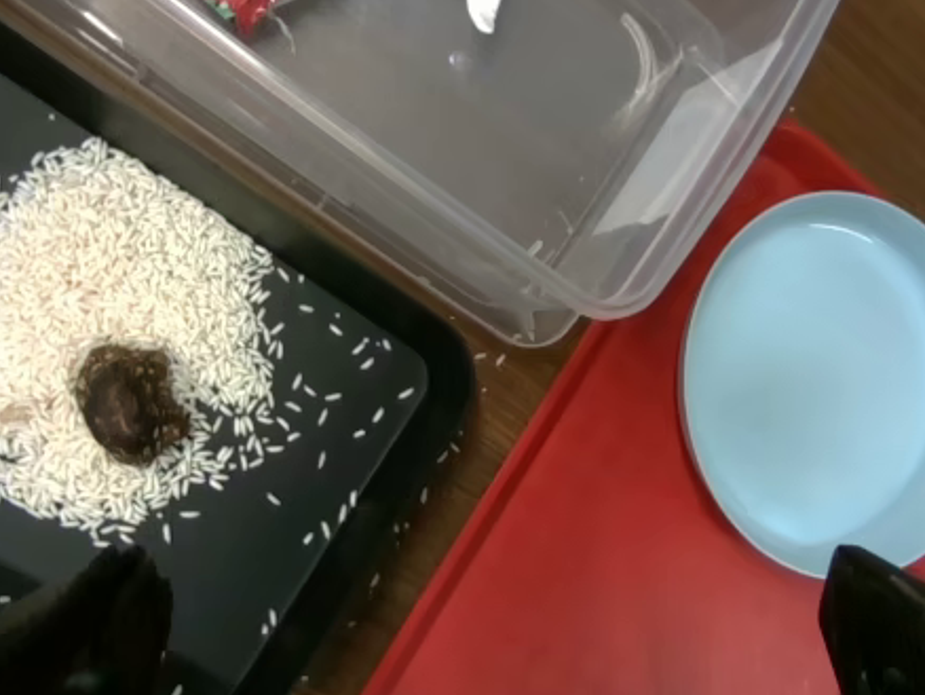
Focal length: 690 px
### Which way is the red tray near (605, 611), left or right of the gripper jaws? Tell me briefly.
From what I can see, right.

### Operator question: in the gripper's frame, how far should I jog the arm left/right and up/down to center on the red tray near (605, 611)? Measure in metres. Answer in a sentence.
Move 0.049m to the right and 0.172m down.

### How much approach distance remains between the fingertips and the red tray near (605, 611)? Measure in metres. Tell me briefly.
0.152m in the pointing direction.

